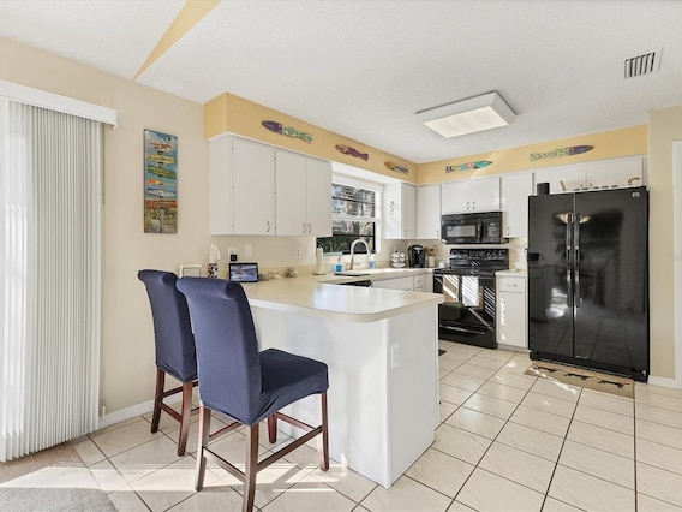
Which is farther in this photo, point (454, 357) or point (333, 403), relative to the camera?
point (454, 357)

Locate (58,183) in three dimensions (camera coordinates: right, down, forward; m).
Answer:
(-1.81, -0.46, 2.19)

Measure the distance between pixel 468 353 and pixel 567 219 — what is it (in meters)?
1.81

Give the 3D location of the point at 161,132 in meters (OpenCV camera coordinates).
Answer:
(-1.44, -0.98, 2.76)

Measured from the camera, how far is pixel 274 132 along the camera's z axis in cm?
323

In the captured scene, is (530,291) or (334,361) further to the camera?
(530,291)

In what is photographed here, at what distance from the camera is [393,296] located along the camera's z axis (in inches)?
86.3

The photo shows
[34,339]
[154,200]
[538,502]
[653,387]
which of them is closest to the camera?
[538,502]

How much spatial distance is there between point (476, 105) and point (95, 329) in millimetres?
3356

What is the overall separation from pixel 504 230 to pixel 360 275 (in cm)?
209

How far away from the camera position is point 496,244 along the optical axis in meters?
4.91

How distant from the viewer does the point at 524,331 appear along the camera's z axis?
4.18 m

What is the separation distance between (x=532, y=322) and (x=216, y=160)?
12.2 feet

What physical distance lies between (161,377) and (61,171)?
150cm

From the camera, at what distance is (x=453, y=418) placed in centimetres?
261

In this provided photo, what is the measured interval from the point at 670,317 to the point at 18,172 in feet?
17.0

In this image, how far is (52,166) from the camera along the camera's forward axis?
216 cm

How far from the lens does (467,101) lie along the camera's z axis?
2.99 m

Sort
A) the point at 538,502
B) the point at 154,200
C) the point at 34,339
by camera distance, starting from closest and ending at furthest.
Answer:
the point at 538,502, the point at 34,339, the point at 154,200

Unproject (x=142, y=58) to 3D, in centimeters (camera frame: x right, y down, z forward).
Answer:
(-137, -136, 237)

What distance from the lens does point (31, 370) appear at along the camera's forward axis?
6.83 ft

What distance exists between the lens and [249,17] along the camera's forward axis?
6.36 ft

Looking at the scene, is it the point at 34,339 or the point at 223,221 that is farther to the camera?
the point at 223,221
